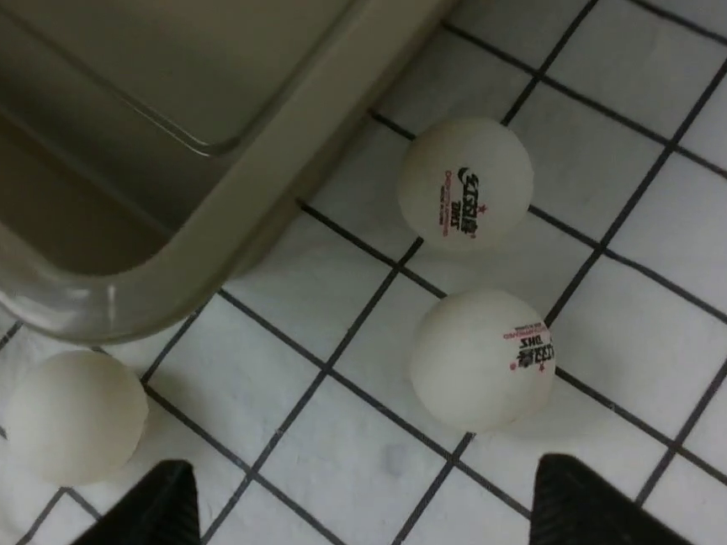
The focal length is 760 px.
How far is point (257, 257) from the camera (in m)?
0.25
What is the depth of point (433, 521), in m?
0.22
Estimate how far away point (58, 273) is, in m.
0.17
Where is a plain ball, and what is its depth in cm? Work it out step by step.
Pixel: (79, 400)
Edges: (41, 476), (112, 357)
Apparent size = sqrt((112 - 41)**2 + (476 - 357)**2) = 139 px
Physical size ~ 4.0 cm
Distance from the camera = focal length * physical size / apparent size = 760 * 4.0 / 139 = 21.9 cm
